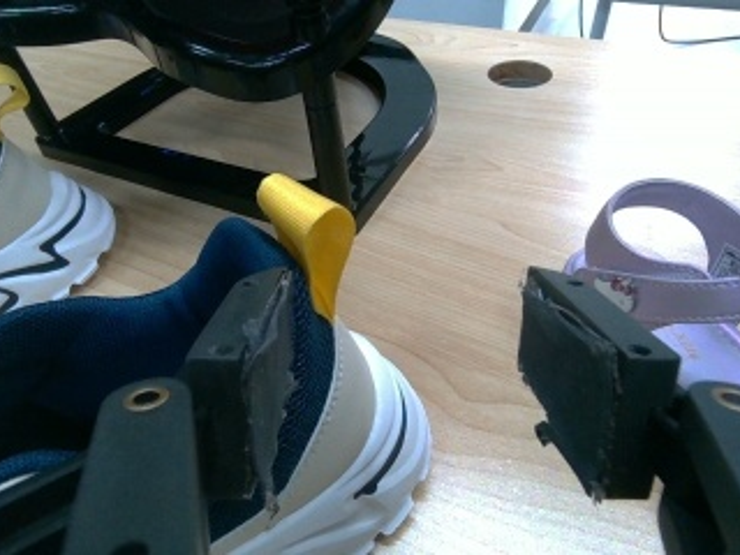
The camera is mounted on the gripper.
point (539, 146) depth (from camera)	0.33 m
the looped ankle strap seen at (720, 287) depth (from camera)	0.16 m
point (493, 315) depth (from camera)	0.23 m
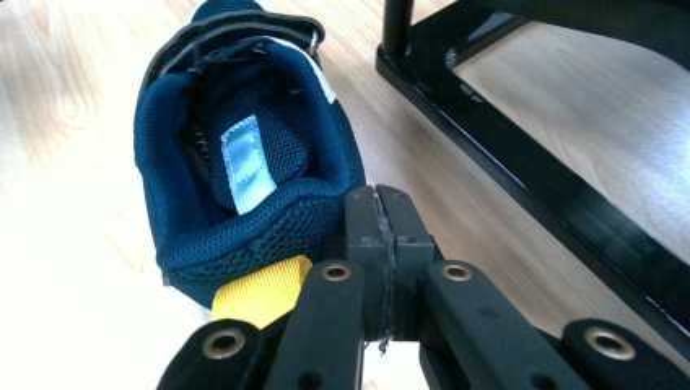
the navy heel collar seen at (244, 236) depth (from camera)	0.10 m
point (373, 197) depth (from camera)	0.10 m
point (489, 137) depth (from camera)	0.19 m
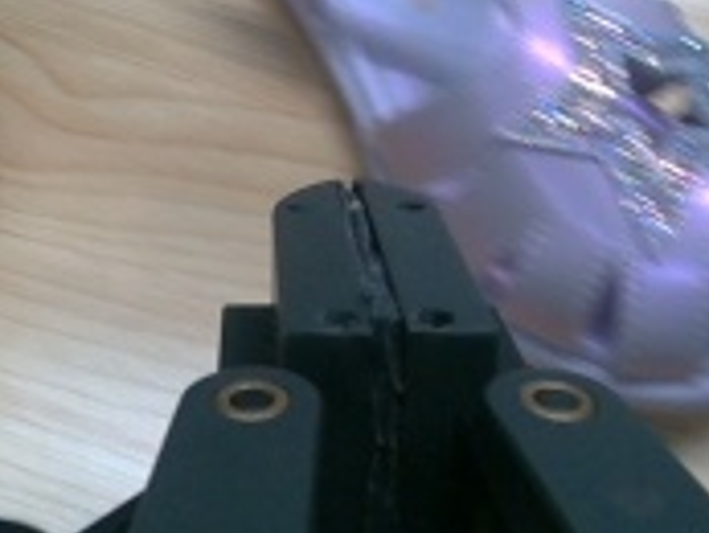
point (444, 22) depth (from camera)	0.18 m
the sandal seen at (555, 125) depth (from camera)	0.16 m
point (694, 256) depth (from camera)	0.15 m
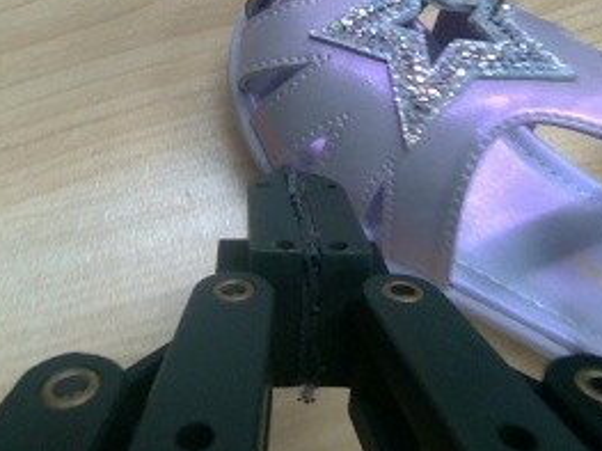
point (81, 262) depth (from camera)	0.12 m
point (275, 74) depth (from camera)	0.13 m
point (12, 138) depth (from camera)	0.13 m
